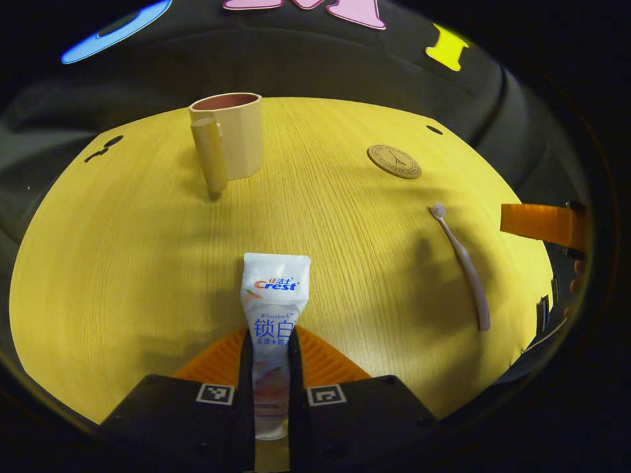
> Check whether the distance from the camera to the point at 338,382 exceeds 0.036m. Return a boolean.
true
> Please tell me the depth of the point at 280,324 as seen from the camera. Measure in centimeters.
approx. 12.0cm
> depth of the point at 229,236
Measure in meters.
approx. 0.173m
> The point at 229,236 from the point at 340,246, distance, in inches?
approx. 3.9in
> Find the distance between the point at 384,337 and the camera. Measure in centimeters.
approx. 14.6cm
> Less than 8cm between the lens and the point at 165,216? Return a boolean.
false
